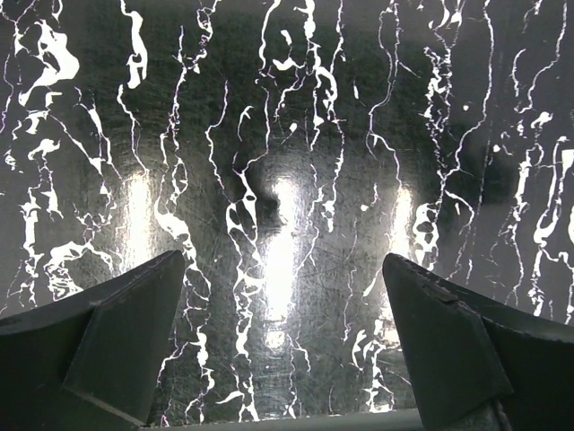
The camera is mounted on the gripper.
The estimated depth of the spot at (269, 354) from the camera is 303 mm.
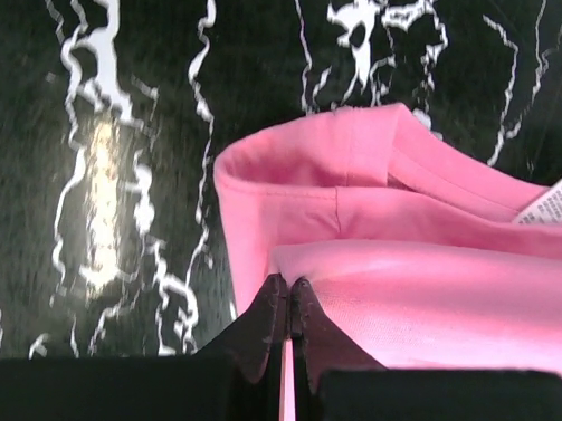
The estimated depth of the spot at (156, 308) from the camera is 202 mm.
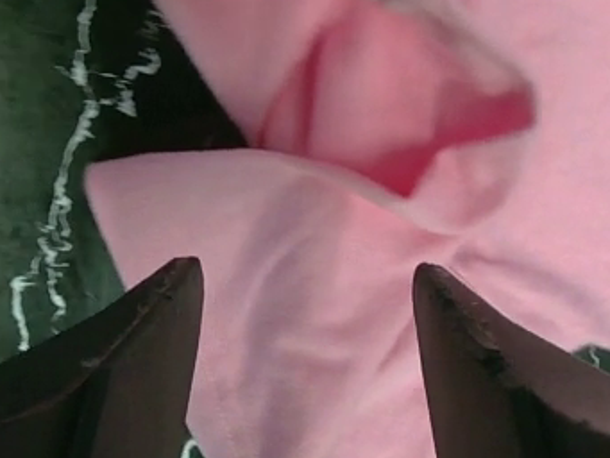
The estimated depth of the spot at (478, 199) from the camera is 181 mm.
